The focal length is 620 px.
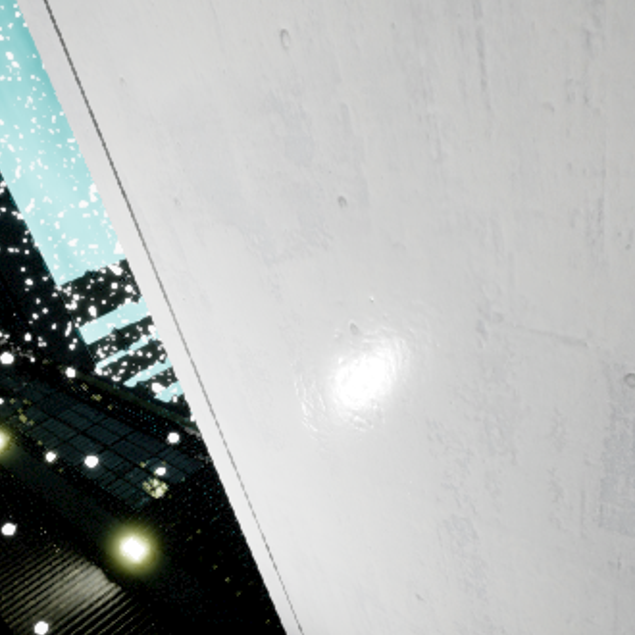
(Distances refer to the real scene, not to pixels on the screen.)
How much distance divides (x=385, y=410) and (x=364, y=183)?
90cm

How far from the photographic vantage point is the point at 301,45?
1.98 m

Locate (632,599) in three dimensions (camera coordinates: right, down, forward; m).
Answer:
(1.07, 0.95, 1.90)

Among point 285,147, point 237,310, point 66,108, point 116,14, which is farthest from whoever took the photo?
point 66,108

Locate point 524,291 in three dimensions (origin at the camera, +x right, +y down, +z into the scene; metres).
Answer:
(0.59, -0.06, 1.74)

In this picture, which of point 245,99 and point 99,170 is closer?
point 245,99

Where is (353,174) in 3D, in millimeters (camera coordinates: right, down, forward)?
(120, -435, 2037)

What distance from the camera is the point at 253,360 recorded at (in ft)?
9.99

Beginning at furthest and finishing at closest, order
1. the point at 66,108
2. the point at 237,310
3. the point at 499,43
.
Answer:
the point at 66,108
the point at 237,310
the point at 499,43

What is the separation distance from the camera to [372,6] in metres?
1.74

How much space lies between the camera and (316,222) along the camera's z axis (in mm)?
2262

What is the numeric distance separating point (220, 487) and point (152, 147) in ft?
24.8

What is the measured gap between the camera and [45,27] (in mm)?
3016

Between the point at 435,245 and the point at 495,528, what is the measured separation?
114cm

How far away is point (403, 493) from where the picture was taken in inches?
103

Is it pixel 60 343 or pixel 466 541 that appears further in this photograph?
pixel 60 343

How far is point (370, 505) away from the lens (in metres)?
2.86

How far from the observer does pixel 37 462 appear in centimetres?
1179

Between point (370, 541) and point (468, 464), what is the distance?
3.43ft

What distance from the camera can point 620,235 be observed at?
4.85 feet

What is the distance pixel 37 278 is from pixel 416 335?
37.8 m

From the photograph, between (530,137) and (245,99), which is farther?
(245,99)

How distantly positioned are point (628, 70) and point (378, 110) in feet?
2.32
